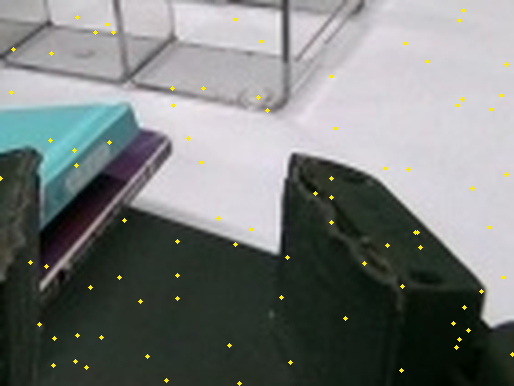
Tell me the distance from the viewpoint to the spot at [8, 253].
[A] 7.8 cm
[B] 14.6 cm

[A]

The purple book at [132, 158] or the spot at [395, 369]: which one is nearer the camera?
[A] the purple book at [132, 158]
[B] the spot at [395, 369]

[B]

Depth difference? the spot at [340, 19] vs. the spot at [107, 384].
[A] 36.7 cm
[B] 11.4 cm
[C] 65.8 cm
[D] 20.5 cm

[D]

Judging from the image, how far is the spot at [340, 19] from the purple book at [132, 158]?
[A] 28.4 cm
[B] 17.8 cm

[B]

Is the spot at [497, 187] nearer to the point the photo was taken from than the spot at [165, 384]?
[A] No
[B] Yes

[A]

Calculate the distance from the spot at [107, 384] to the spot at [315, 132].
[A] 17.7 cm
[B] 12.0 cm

[A]

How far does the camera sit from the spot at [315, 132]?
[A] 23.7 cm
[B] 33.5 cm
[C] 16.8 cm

[B]

